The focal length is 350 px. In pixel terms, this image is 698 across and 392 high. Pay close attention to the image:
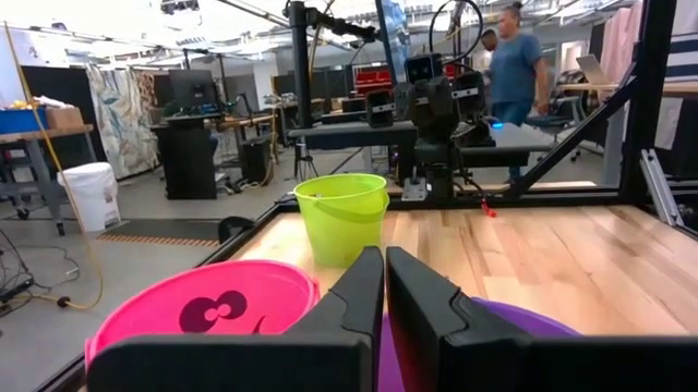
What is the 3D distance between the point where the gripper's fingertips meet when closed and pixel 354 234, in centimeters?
40.4

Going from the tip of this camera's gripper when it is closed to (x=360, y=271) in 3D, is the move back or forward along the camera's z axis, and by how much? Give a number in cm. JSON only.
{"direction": "back", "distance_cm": 2.5}

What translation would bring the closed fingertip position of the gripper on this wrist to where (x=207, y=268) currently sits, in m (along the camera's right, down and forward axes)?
(-0.138, 0.042, 0.202)

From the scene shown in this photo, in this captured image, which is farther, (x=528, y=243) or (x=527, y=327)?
(x=528, y=243)

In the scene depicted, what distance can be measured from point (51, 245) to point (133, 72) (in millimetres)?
3156

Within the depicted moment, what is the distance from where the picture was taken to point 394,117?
590 mm

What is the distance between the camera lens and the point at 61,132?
11.480 feet

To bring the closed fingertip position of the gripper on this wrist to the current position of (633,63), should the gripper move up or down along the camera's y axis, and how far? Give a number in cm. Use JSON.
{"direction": "up", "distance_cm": 25.9}

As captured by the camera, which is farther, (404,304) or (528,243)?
(528,243)

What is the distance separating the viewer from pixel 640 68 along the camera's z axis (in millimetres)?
609

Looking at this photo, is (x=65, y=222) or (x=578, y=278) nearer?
(x=578, y=278)

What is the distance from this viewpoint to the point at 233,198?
4234 millimetres

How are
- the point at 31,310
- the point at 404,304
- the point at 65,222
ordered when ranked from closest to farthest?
the point at 404,304 < the point at 31,310 < the point at 65,222

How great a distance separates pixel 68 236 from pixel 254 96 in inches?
120.00

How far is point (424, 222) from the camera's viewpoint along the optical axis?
683 millimetres

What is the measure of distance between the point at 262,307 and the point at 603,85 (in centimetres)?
312.8

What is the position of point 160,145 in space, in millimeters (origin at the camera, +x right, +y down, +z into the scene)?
(-2341, -661, 4298)

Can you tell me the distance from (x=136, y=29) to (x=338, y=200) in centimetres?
596.1

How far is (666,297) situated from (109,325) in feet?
1.79

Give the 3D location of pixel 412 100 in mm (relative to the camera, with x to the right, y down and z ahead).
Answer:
(90, -147, 527)

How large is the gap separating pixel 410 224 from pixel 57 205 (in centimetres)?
432.7

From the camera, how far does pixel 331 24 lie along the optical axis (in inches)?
47.32

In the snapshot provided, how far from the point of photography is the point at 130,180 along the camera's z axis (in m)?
5.64

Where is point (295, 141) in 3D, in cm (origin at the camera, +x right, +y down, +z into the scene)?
(-19.2, -19.7, 119.1)

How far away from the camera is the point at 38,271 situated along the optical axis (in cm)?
272.4

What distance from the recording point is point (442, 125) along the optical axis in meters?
0.67

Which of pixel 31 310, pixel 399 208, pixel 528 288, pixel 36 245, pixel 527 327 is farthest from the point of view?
pixel 36 245
